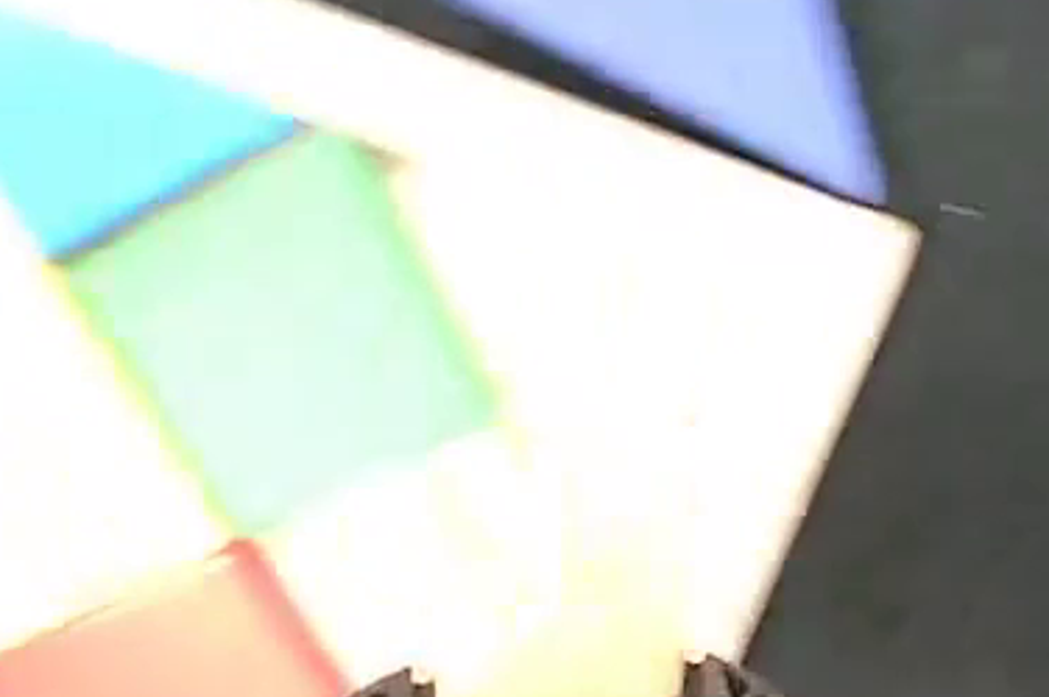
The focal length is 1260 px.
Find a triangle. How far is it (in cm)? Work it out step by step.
Pixel: (87, 135)
Endpoints: (17, 204), (75, 41)
Apparent span = sqrt((75 - 17)^2 + (204 - 41)^2) = 173 px
Actual span: about 1.9 cm
Depth = focal length * actual span / apparent span = 1260 * 1.9 / 173 = 13.8 cm
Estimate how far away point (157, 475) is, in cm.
15.3
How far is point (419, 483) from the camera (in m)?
0.153
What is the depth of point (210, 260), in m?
0.144
